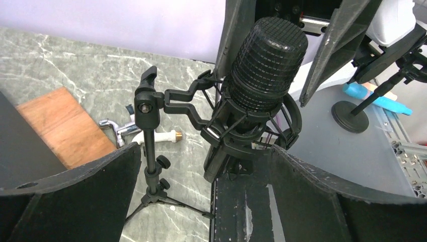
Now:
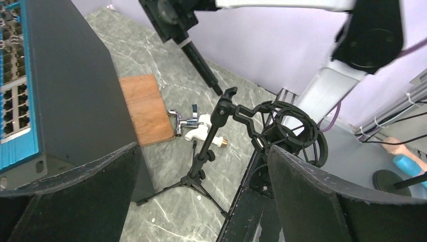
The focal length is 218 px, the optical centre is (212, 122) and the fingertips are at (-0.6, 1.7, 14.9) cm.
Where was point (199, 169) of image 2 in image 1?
[157, 181]
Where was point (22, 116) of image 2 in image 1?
out of view
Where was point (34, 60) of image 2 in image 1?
out of view
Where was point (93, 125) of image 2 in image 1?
out of view
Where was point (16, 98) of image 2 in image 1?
out of view
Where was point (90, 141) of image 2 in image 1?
out of view
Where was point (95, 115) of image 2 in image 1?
out of view
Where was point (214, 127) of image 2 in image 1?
[146, 131]
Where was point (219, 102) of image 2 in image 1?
[137, 95]
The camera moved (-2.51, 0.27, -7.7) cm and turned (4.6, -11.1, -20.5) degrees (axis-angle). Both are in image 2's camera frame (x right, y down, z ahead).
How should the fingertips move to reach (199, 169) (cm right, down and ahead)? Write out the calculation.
Match in image 1: (157, 181)
Lens distortion: small
Without the rotation = (157, 181) rotated by (-4.6, 11.1, 20.5) degrees = (179, 182)
Disparity in x = 179 - 199 = -20 px
Pixels from centre = 179 - 212 = -33 px
Depth = (focal length · move right - pixels from centre · move ahead) / disparity = (218 · (-2.51) - (-33) · (-7.7)) / (-20) = (-547.18 - 254.1) / (-20) = -801.28 / (-20) = 40.1 cm
Right of the camera = (x - centre x) · depth / focal length = (199 - 212) · 40.1 / 218 = -2.4 cm
Down from the camera = (y - centre y) · depth / focal length = (169 - 122) · 40.1 / 218 = 8.6 cm
Offset = (right, down, depth) - fingertips = (-2.4, 8.6, 40.1) - (-0.6, 1.7, 14.9) = (-1.8, 6.9, 25.2) cm
Between the fingers? no
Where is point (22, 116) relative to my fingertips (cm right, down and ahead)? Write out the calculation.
Match in image 1: out of view, so can't triangulate
Depth ≈ 20.4 cm
Right of the camera ≈ -18.1 cm
Down from the camera ≈ -0.6 cm
Offset = (right, down, depth) - fingertips = (-18.1, -0.6, 20.4) - (-0.6, 1.7, 14.9) = (-17.5, -2.3, 5.5) cm
Between the fingers? no
